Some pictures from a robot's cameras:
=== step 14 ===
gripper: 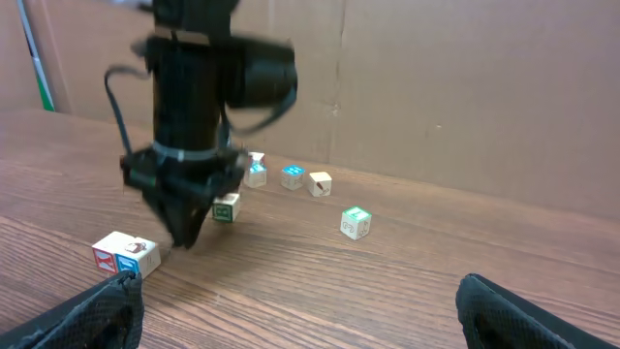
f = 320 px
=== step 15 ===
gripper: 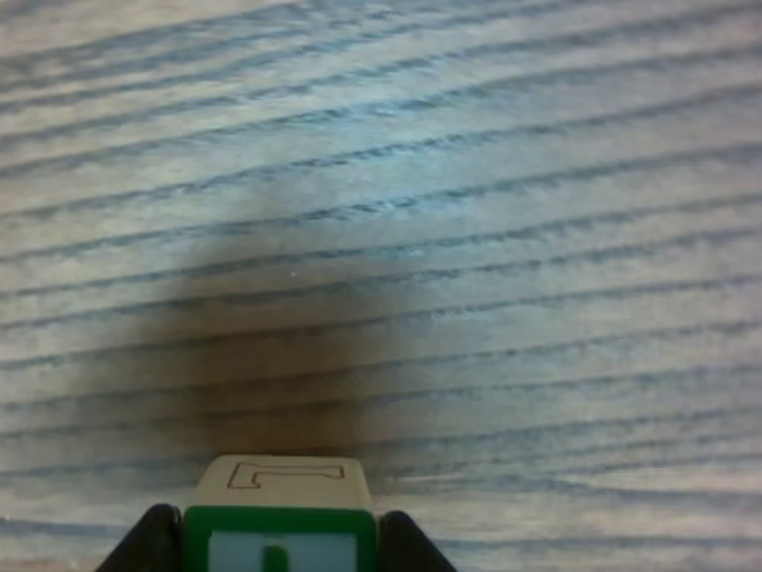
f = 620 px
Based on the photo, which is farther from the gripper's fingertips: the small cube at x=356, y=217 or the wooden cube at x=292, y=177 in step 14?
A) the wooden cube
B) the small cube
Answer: A
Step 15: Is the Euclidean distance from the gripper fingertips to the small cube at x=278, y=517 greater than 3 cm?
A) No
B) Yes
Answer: A
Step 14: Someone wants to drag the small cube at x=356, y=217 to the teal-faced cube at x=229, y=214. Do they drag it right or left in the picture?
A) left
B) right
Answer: A
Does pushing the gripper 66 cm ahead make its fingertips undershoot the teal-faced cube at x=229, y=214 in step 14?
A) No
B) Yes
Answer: A
